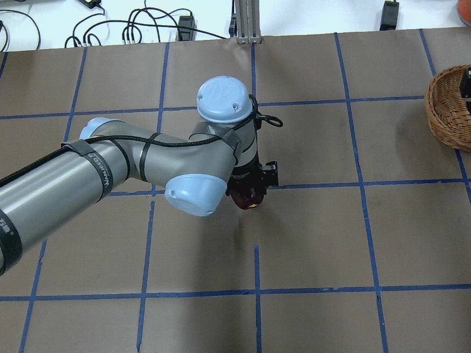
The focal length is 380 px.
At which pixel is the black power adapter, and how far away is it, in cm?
(389, 20), 115.1 cm
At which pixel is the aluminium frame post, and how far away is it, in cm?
(248, 32), 103.0 cm
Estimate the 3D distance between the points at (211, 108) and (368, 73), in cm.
64.4
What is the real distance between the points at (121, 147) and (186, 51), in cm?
66.9
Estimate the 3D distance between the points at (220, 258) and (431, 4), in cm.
106.6
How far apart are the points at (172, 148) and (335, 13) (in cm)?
94.7
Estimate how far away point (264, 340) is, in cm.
74.2
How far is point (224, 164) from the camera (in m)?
0.521
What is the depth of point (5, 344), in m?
0.769
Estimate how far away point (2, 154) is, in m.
0.961
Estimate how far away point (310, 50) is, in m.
1.046
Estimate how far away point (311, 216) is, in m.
0.845
